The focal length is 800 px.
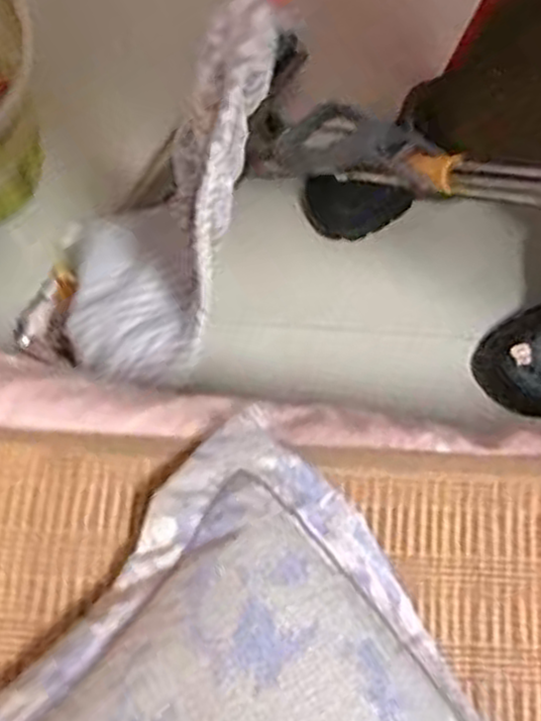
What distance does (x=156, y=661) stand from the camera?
0.413 m

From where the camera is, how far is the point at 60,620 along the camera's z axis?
0.487 m

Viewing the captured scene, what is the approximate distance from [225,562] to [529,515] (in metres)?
0.215

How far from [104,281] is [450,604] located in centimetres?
46.7

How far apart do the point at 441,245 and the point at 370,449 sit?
574mm

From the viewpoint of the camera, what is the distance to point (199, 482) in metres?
0.479

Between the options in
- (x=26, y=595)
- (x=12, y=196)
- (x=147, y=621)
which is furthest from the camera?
(x=12, y=196)

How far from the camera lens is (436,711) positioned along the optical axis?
425 mm

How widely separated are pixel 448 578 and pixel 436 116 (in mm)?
455

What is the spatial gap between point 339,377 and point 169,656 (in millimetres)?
571

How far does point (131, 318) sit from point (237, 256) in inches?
8.36

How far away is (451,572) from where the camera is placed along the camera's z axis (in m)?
0.533

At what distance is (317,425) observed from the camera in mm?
563

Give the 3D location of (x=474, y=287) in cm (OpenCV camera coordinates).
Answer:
(24.8, -9.5, 103.1)

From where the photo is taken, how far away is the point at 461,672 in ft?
1.713

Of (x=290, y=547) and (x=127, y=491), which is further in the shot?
(x=127, y=491)

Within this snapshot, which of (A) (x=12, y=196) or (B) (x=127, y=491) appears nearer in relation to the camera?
(B) (x=127, y=491)

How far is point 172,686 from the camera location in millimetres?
405

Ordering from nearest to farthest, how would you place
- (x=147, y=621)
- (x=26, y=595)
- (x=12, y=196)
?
(x=147, y=621)
(x=26, y=595)
(x=12, y=196)

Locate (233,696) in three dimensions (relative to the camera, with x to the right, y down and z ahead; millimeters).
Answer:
(-20, 154, 399)

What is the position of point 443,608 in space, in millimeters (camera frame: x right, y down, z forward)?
(101, 147, 530)

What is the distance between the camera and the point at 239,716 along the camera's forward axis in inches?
15.54

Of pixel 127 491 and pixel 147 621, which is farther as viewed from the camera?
pixel 127 491
